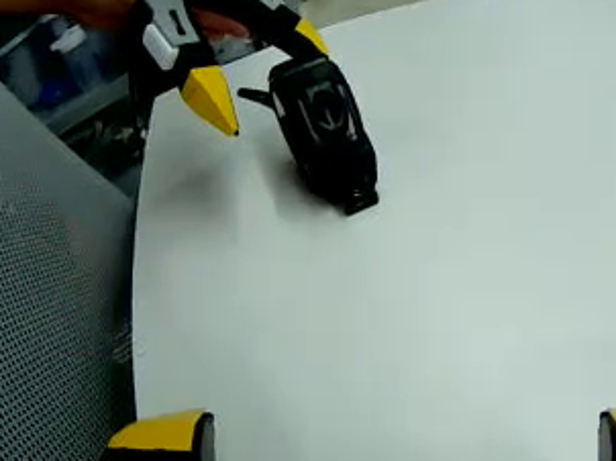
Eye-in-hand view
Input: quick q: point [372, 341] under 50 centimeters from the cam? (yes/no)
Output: Yes
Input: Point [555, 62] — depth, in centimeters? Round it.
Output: 35 centimeters
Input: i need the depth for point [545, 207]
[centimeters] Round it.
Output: 23 centimeters
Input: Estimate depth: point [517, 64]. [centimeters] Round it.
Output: 37 centimeters
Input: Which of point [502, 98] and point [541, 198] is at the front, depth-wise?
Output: Point [541, 198]
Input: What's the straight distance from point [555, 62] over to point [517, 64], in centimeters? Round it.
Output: 4 centimeters
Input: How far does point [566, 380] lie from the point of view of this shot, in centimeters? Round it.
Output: 15 centimeters
